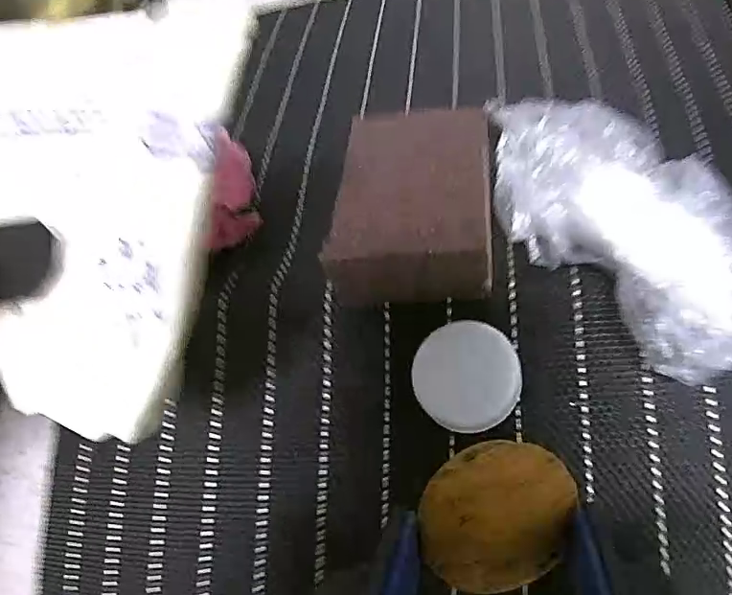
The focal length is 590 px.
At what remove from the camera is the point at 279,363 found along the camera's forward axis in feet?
0.657

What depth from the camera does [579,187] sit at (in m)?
0.166

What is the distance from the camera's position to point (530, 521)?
0.108 m

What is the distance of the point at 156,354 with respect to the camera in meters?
0.111

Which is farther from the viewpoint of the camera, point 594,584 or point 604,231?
point 604,231

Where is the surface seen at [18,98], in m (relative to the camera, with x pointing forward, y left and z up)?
(0.112, 0.080, 0.047)

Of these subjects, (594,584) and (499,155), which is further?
(499,155)

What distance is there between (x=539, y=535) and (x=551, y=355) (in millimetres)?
78

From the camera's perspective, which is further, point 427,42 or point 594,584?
point 427,42

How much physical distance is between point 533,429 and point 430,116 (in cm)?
11.5

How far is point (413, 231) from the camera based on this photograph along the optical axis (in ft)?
0.573

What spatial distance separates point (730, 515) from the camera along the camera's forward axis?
137 mm

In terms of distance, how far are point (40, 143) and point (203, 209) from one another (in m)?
0.053

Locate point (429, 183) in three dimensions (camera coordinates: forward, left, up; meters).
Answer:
(0.186, -0.019, 0.036)

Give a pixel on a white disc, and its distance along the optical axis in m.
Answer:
(466, 377), 0.166 m

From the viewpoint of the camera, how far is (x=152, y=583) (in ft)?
0.570

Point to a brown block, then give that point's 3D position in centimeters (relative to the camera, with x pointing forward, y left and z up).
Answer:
[414, 207], at (18.0, -1.4, 2.8)

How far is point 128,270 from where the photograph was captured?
11.5cm

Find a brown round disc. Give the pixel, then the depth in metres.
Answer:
(497, 516), 0.109 metres

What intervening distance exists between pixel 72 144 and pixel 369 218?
0.094 metres
